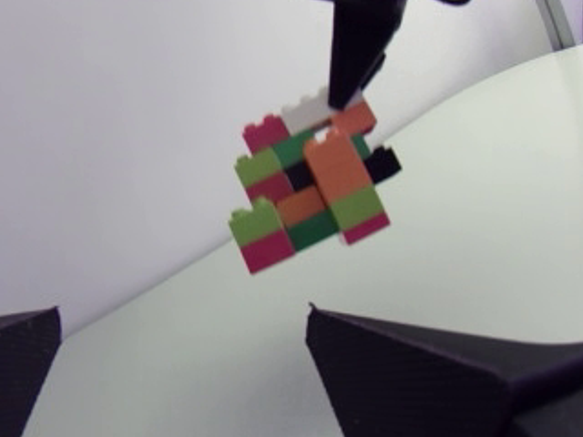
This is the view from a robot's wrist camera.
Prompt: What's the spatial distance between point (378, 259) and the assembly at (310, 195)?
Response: I get 9.1 inches.

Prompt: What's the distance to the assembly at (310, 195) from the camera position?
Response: Approximately 11.1 inches.

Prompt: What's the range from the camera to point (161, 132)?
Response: Its depth is about 26.8 inches.

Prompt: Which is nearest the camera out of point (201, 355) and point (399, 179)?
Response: Looks like point (201, 355).

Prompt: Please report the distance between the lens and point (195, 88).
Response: Roughly 27.2 inches.

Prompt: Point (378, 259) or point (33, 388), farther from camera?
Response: My answer is point (378, 259).

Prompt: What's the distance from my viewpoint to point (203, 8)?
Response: Estimated at 26.3 inches.

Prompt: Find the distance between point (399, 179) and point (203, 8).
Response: They're about 17.8 inches apart.

